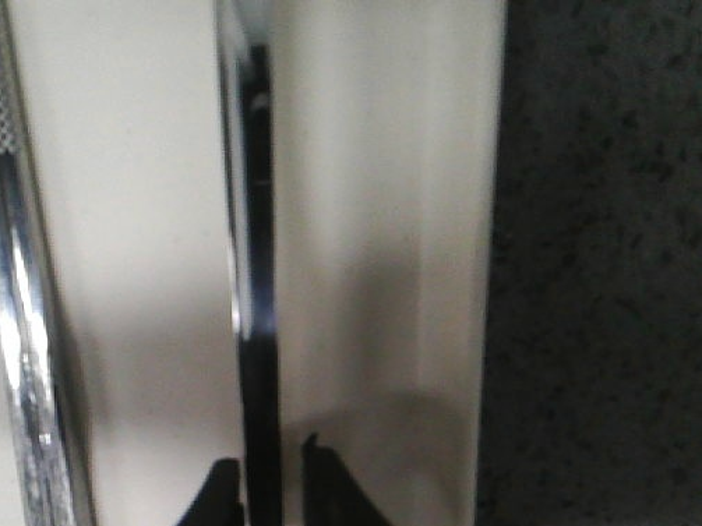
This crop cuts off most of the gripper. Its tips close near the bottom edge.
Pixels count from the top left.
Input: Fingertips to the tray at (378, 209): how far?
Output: 5.2 cm
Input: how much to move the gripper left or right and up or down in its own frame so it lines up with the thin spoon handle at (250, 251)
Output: 0.5 cm to the left, then 4.1 cm up
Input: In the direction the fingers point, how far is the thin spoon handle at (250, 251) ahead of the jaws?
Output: 1.4 cm
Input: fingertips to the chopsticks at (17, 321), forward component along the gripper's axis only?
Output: 2.1 cm
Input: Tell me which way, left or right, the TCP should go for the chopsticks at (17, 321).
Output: left
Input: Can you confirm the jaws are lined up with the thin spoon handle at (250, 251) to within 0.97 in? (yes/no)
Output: no
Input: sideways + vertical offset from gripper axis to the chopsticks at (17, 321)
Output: 4.8 cm to the left, then 2.5 cm up
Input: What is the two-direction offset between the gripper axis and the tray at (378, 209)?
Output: 1.6 cm to the right, then 4.8 cm up
